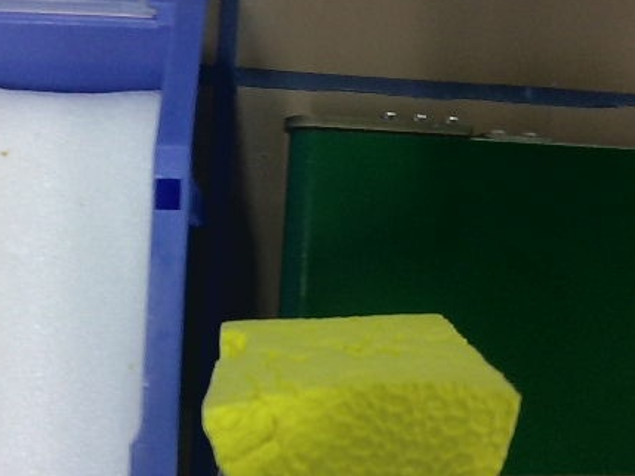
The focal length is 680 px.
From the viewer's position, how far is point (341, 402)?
0.426 feet

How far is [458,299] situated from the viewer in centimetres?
30.1

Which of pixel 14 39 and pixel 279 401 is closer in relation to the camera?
pixel 279 401

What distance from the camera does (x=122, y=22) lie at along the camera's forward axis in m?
0.287

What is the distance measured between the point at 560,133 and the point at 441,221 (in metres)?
0.122

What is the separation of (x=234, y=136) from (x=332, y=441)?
25.0 cm

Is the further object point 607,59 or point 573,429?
point 607,59

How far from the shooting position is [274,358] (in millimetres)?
146

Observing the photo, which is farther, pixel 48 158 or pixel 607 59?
pixel 607 59

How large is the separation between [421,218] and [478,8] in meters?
0.145

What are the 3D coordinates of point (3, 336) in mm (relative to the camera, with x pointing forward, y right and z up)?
(312, -145, -45)

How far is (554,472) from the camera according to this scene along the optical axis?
0.303m

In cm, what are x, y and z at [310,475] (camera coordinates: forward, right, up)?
(13.1, -0.1, -4.5)

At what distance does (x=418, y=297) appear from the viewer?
299 mm

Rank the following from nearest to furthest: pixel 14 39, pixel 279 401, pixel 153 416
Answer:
1. pixel 279 401
2. pixel 153 416
3. pixel 14 39

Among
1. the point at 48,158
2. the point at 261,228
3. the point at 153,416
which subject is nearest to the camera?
the point at 153,416

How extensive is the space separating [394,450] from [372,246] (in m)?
0.170

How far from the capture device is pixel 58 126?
1.039ft

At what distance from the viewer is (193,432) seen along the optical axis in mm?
351

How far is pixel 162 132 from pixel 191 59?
4.8 centimetres

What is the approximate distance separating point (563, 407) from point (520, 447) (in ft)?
0.085

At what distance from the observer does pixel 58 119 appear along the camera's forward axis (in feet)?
1.040

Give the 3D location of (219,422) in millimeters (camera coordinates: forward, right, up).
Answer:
(129, -18, -35)
